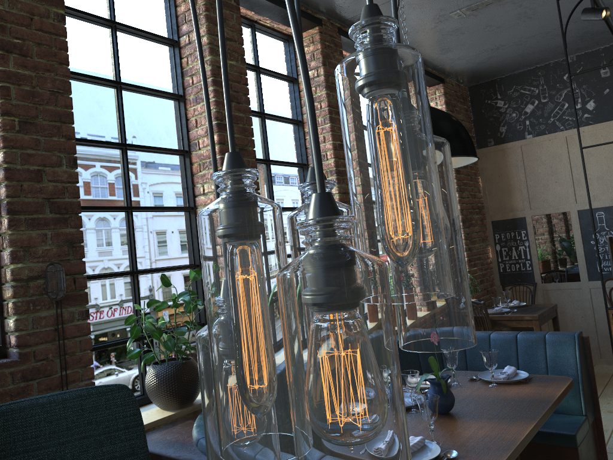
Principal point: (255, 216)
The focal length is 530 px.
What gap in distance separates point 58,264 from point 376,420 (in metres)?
2.01

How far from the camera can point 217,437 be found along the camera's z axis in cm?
53

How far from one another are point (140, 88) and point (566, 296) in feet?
17.0

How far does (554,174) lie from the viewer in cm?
585

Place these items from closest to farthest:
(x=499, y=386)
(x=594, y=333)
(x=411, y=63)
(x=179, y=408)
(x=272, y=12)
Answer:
(x=411, y=63), (x=179, y=408), (x=499, y=386), (x=272, y=12), (x=594, y=333)

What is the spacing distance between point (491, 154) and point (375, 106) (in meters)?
6.47

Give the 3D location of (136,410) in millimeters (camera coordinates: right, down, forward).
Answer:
(-445, 725, 1970)

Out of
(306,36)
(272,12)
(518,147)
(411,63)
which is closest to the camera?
(411,63)

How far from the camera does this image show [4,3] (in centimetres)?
216

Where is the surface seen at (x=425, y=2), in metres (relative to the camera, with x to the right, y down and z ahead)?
(1.30, -1.65, 4.08)

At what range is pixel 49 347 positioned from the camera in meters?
2.10

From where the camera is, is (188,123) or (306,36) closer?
(188,123)

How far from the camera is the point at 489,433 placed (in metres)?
2.22

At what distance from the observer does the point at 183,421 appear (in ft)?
8.00

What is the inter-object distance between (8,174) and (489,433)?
7.37ft

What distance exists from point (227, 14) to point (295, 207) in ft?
4.71

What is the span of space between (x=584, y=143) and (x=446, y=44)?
2.02 m

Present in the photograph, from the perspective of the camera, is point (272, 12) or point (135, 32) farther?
point (272, 12)

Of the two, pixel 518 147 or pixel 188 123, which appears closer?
pixel 188 123

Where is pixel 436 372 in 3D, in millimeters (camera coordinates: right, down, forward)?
(874, 756, 2560)

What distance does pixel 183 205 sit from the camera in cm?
312

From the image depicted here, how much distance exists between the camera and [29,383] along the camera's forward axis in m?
2.03

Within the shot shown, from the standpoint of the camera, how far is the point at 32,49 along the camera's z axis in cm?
224
